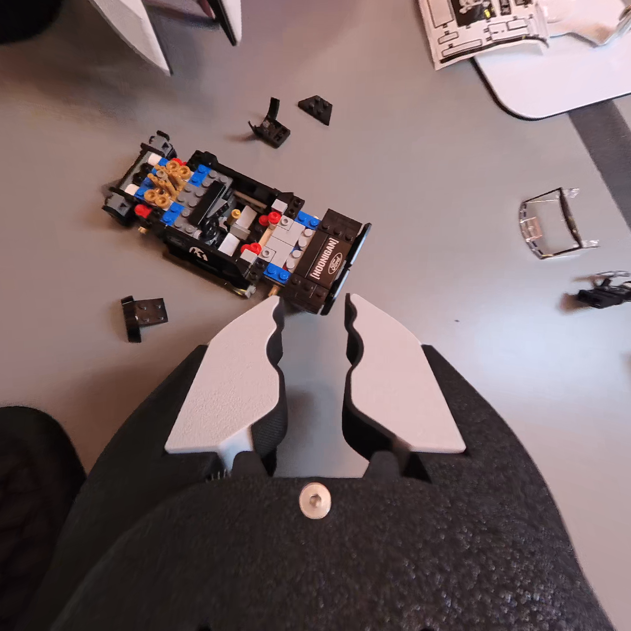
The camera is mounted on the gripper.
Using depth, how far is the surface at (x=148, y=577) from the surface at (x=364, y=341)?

7.6 cm

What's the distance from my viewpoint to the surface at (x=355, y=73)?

22.4 cm

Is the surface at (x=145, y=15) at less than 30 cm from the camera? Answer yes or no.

yes

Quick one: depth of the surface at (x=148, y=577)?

4.1 cm

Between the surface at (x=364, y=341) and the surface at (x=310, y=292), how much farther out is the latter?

6.1 cm

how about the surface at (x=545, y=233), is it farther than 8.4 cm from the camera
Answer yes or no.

yes

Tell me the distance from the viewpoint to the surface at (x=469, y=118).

22.0 cm

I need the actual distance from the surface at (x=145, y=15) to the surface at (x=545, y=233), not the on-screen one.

27.9 cm

